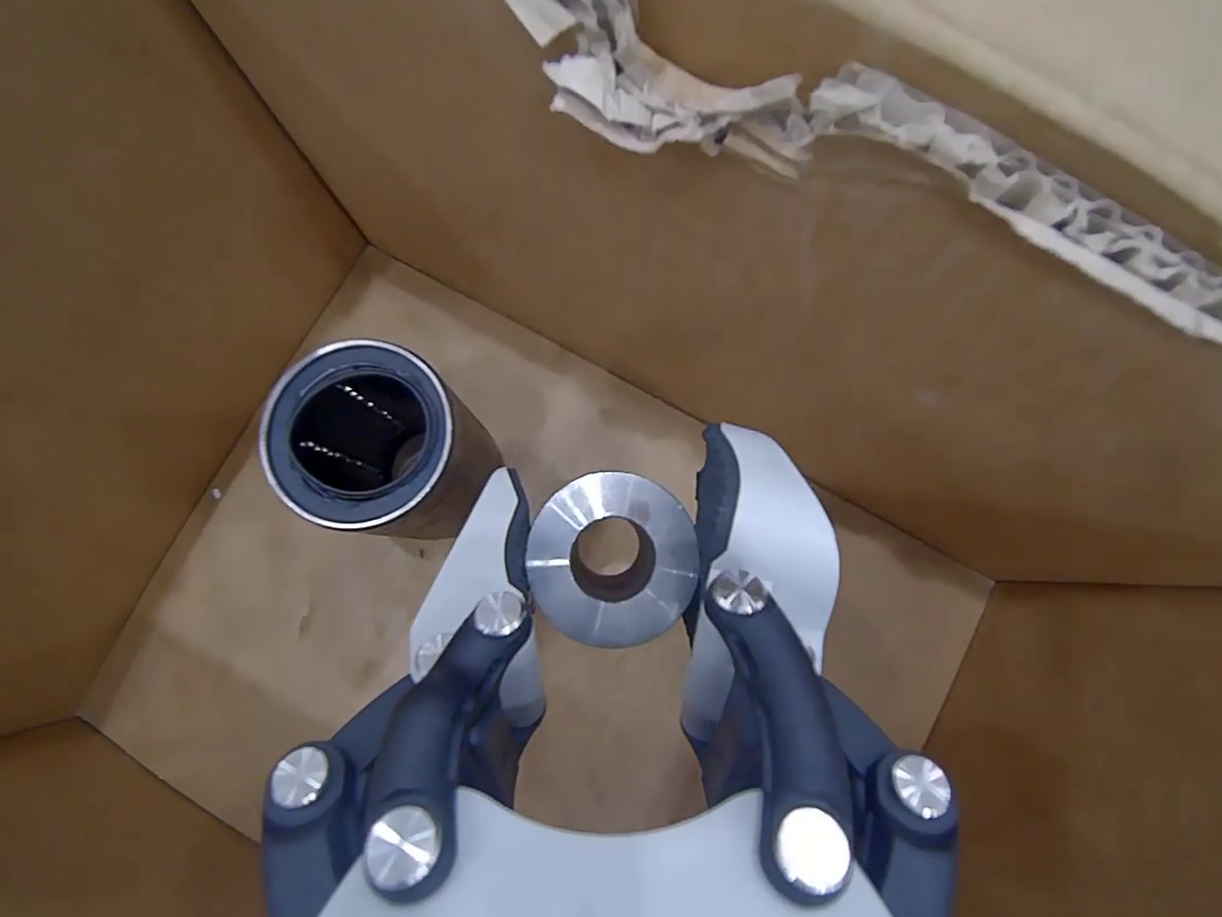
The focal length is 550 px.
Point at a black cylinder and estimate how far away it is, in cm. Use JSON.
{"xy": [369, 444], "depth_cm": 17.3}
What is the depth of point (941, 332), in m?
0.097
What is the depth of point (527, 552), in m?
0.109
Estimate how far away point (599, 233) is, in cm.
12.6
